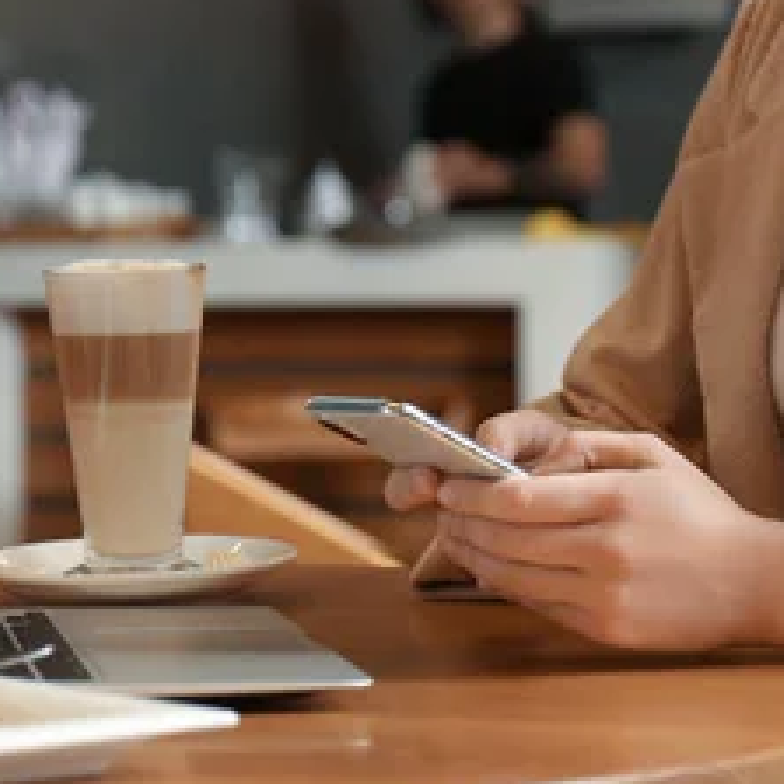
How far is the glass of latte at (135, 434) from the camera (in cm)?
163.9
